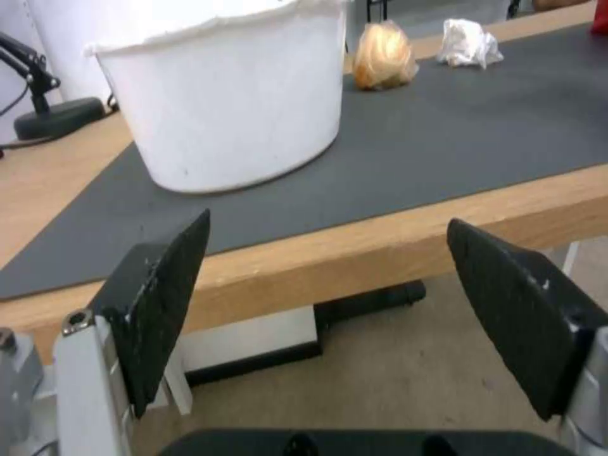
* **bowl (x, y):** (x=234, y=107)
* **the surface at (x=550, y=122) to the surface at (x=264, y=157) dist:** 8.9 inches
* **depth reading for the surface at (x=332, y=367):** 41.5 inches
